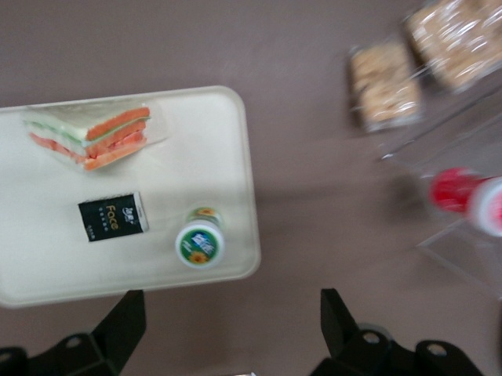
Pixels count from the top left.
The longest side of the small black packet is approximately 2.9 inches.
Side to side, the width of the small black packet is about 2.1 inches.
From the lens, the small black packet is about 15.0 inches away.
